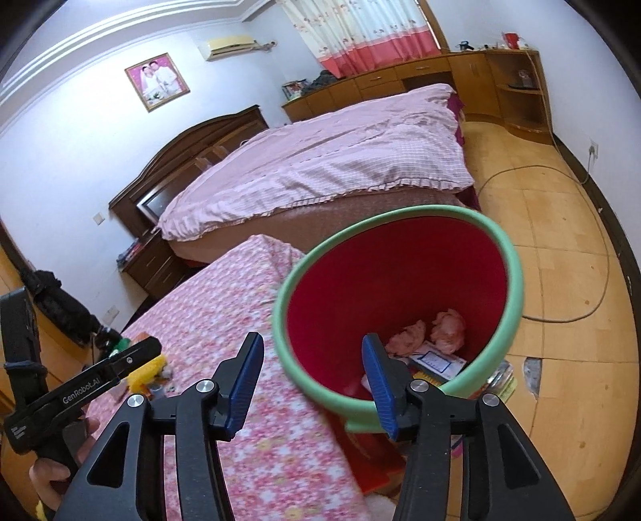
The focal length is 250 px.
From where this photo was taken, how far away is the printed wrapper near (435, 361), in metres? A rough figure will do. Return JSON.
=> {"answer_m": 0.34}
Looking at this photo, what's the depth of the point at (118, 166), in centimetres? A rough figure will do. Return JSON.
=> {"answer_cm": 150}
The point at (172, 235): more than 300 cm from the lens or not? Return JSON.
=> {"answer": false}
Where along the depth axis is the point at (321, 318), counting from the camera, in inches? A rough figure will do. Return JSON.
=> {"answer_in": 12}
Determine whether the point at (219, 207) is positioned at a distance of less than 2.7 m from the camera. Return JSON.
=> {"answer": true}
